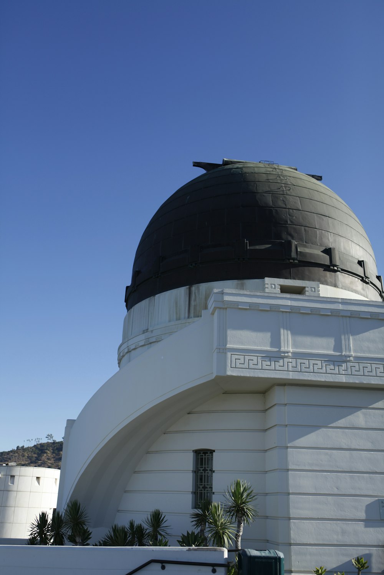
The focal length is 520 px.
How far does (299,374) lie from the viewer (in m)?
11.4

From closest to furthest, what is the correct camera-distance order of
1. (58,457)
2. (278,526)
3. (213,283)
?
(278,526) → (213,283) → (58,457)

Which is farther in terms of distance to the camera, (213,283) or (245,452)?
(213,283)

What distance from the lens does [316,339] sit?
11.8 meters

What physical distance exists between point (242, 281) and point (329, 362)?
164 inches

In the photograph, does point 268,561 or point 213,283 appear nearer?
point 268,561

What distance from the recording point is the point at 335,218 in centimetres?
1708

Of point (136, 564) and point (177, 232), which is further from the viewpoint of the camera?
point (177, 232)

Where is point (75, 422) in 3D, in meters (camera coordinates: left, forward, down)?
(3.45, 15.44, 4.02)

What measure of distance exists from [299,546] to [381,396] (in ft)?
12.4

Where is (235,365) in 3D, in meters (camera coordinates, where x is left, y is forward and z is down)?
(-0.95, 11.26, 1.69)

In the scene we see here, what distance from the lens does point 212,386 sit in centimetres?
1202

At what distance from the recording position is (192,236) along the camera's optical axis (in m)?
16.5

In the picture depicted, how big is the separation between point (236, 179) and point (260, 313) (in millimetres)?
6993

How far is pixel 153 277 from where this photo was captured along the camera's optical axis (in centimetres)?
1703

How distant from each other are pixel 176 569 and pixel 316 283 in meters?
7.98

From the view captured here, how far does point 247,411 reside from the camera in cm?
1256

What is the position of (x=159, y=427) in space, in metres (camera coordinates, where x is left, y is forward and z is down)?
(0.81, 13.07, 3.52)

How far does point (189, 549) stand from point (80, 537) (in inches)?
175

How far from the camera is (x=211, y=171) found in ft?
63.0

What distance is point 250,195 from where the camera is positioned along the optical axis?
16.6 metres

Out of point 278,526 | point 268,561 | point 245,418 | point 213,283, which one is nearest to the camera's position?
point 268,561

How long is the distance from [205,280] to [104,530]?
7.38 metres
